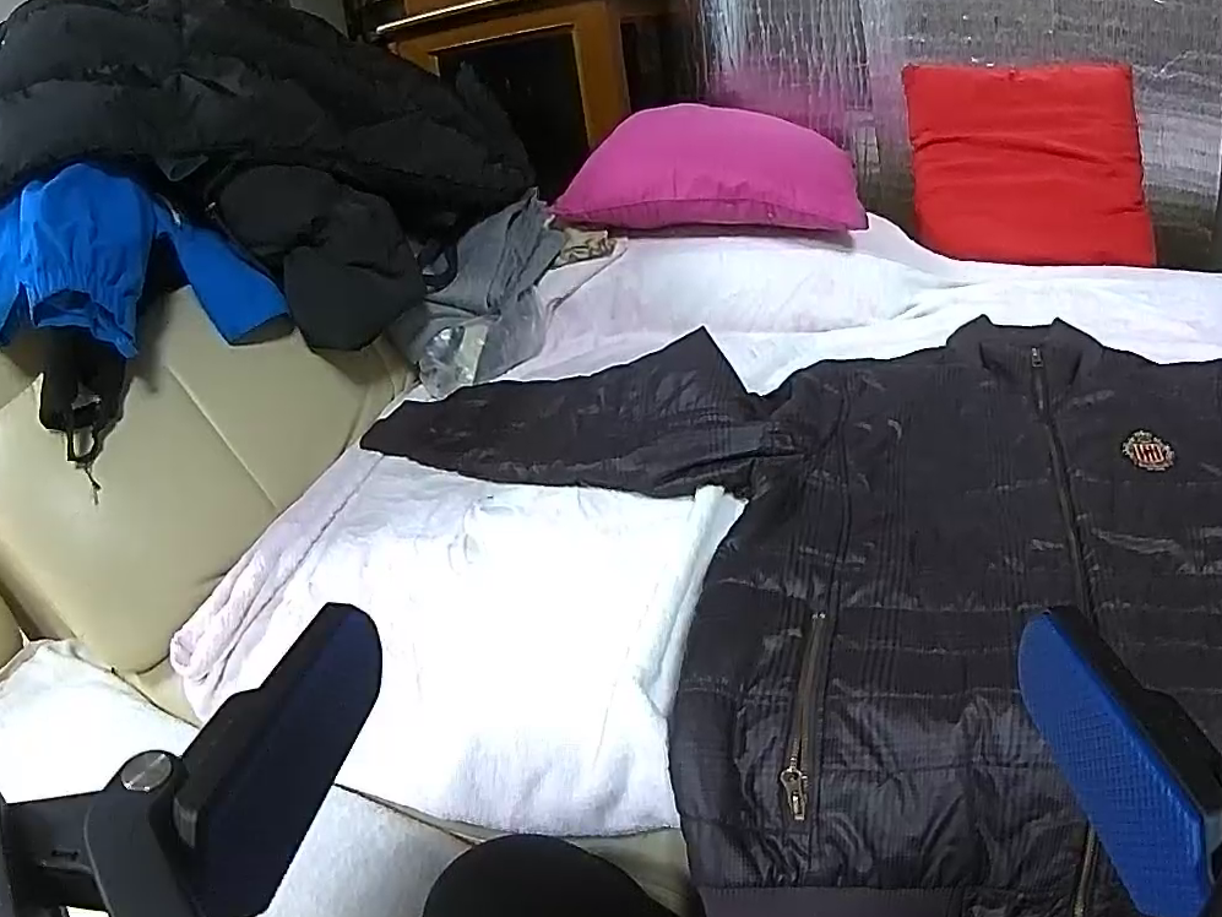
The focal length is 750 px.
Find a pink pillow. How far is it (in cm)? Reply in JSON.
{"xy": [682, 161], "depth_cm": 95.4}
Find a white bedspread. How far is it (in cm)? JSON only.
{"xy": [531, 614], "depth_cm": 51.3}
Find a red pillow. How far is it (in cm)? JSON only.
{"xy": [1028, 156], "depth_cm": 108.5}
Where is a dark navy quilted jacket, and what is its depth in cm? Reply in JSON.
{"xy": [879, 814], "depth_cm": 34.4}
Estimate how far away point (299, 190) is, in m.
0.68
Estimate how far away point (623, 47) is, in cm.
118.7
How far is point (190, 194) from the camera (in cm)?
64.0
